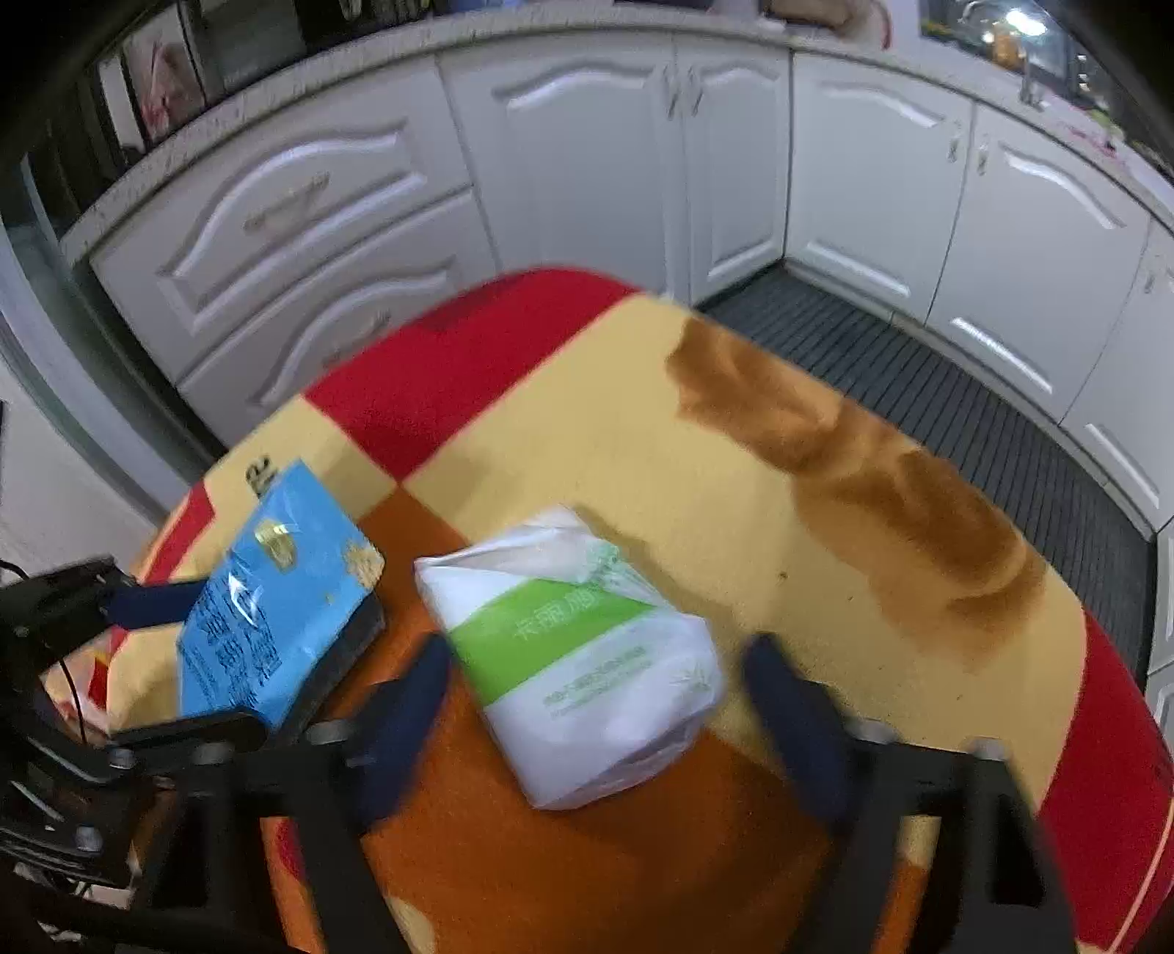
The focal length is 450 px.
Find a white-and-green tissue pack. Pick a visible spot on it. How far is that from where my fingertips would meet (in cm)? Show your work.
Where the fingertips would meet: at (594, 646), depth: about 12.9 cm
White-and-green tissue pack: at (579, 660), depth: about 9.7 cm
Forward = object depth - fingertip depth = 9.7 - 12.9 = -3.2 cm
Right of the fingertips: about -0.4 cm
Down from the fingertips: about -0.6 cm
Distance = sqrt(forward^2 + right^2 + down^2) = sqrt((-3.2)^2 + (-0.4)^2 + (-0.6)^2) = 3.3 cm
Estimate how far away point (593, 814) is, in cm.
9.5
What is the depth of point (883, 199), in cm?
70.4
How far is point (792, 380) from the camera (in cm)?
16.2
